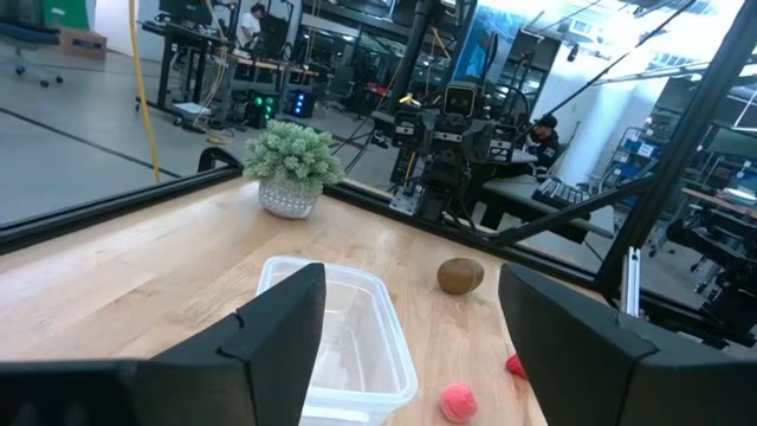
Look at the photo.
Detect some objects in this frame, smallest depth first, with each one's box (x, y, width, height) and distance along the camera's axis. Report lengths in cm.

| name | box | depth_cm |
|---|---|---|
| pink ball | [440, 382, 38, 42] | 31.7 |
| clear plastic container | [257, 257, 161, 169] | 34.1 |
| brown kiwi fruit | [436, 258, 48, 37] | 52.3 |
| potted green plant | [245, 121, 99, 98] | 54.7 |
| black keyboard | [531, 178, 59, 42] | 108.3 |
| computer monitor | [254, 13, 35, 46] | 378.3 |
| office chair | [324, 66, 31, 45] | 402.6 |
| cardboard box | [59, 27, 47, 32] | 407.7 |

